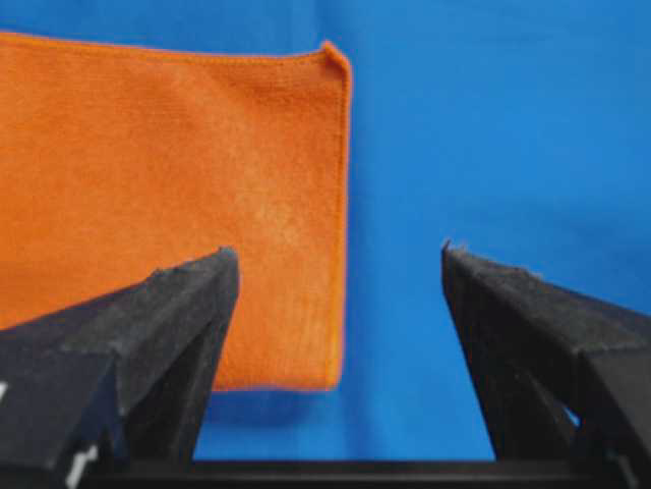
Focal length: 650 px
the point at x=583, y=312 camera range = 9.8 centimetres
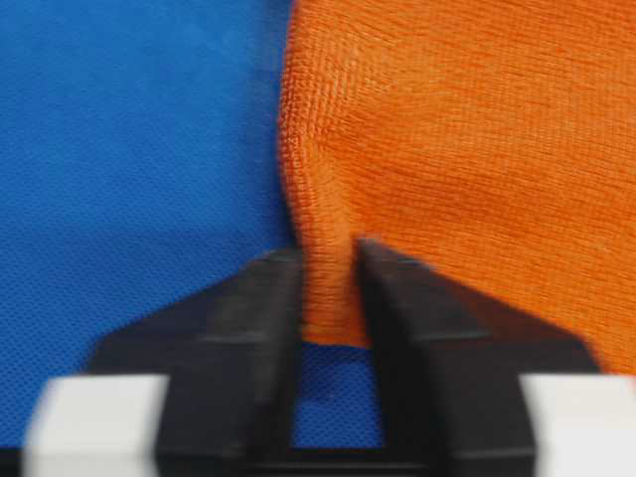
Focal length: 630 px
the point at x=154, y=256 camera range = 16.0 centimetres
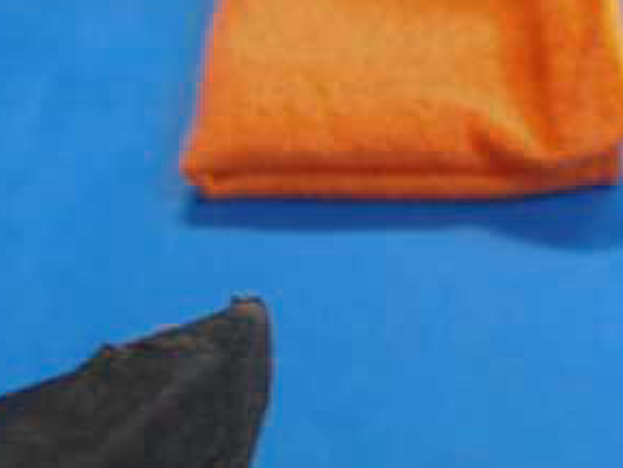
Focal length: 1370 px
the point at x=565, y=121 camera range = 41.3 centimetres
